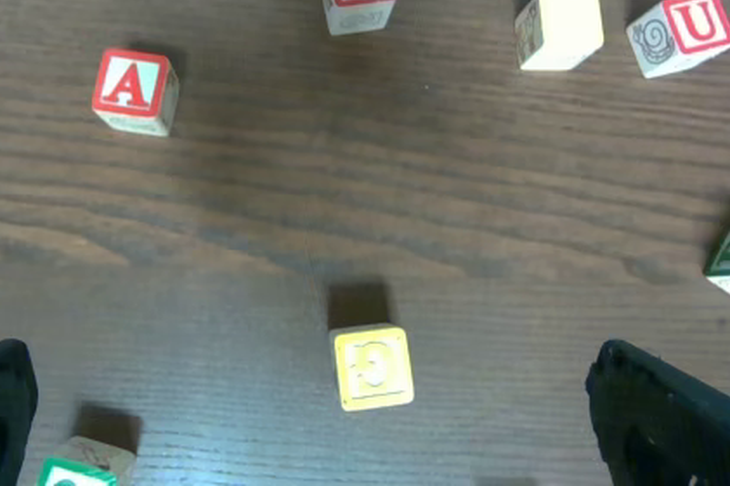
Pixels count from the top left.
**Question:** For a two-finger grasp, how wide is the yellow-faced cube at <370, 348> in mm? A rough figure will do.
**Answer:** 30

